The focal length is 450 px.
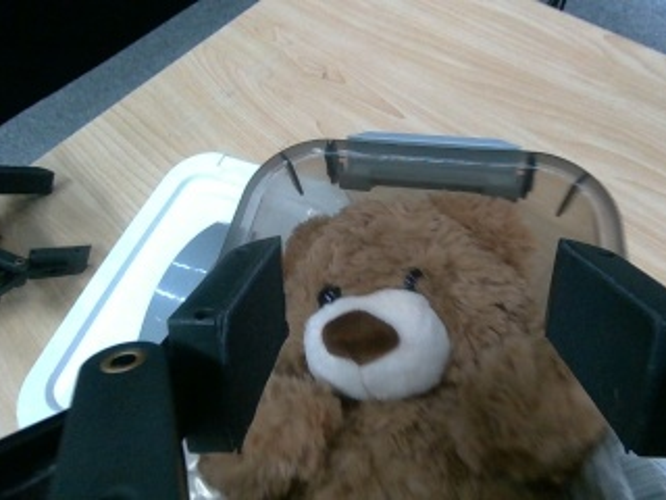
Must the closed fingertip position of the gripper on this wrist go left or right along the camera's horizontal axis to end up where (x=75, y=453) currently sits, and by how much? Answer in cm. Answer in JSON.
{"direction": "left", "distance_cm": 4.7}

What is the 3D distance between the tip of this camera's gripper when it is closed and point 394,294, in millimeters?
78

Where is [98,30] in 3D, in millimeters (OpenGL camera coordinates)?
(-616, 583, -1249)

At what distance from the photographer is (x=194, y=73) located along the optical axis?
1.508 feet

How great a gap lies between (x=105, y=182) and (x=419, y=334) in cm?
34.2

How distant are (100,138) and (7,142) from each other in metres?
1.015

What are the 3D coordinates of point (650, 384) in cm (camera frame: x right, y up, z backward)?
(5.0, -2.1, -6.6)

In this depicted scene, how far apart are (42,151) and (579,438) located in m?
1.351

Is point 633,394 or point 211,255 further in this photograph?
point 211,255

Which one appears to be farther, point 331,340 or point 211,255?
point 211,255

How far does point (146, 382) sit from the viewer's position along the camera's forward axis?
0.064 meters

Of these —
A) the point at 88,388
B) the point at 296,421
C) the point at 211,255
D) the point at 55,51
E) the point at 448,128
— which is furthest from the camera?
the point at 55,51

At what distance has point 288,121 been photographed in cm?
40.7

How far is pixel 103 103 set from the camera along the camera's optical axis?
1.242 m

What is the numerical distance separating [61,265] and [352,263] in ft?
0.821

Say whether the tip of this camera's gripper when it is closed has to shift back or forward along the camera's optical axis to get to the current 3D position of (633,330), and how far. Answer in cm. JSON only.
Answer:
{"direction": "back", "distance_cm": 4.2}

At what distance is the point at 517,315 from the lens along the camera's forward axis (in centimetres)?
18.1

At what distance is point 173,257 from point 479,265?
0.250 m

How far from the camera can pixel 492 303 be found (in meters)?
0.185

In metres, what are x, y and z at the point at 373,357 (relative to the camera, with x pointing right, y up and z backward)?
(0.017, -0.043, -0.180)

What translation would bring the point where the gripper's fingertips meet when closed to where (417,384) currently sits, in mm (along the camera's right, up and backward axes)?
(16, -48, -69)

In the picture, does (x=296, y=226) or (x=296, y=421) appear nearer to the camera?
(x=296, y=421)

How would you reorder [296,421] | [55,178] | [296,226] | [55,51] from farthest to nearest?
[55,51]
[55,178]
[296,226]
[296,421]

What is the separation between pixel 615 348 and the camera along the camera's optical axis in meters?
0.074

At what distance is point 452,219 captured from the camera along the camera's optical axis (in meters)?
0.209

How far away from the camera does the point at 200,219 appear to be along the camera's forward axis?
1.227 ft

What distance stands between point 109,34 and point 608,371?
1.487 meters
